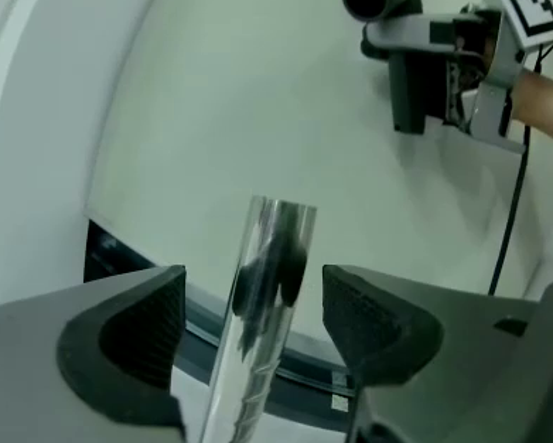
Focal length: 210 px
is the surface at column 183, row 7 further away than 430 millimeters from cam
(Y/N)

N

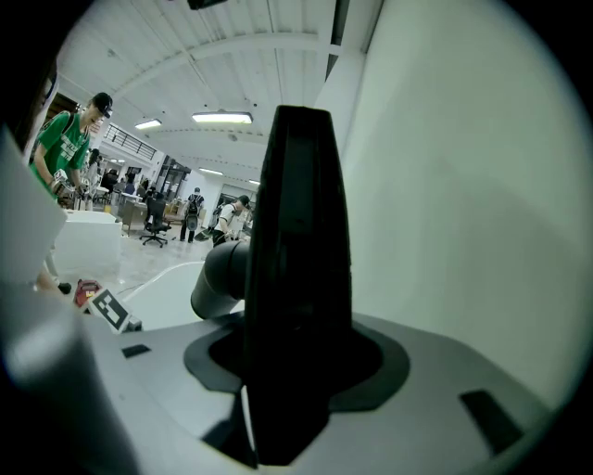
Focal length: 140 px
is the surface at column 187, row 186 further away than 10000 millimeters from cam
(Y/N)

N

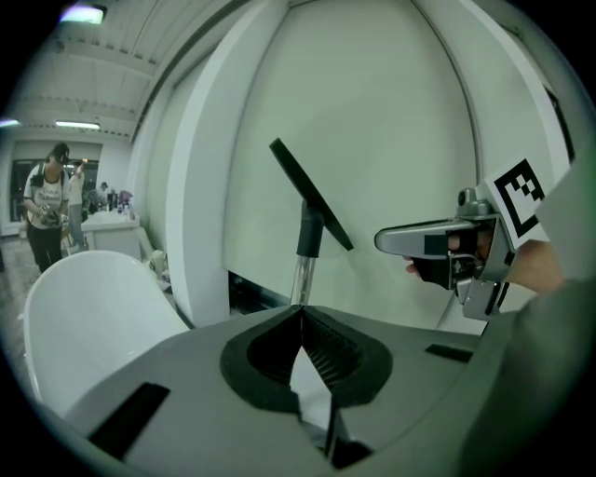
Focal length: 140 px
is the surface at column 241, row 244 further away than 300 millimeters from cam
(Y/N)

Y

